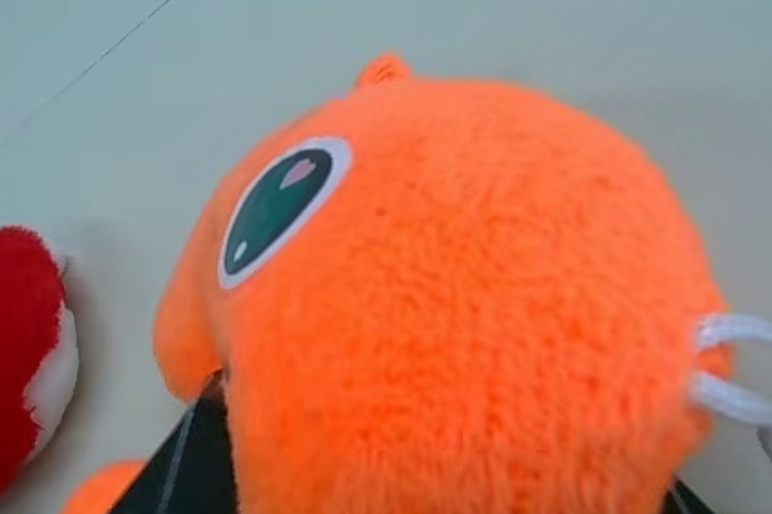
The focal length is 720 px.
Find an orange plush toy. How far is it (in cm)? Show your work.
Location: (445, 286)
Endpoints: (235, 452), (703, 319)
Span in the image = sqrt((703 - 235)**2 + (452 - 319)**2) = 487 px
Physical span ~ 4.2 cm
Distance from the camera = focal length * physical span / span in the image = 720 * 4.2 / 487 = 6.2 cm
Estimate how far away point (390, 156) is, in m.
0.073
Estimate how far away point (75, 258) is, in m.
0.223
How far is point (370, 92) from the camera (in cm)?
9.2
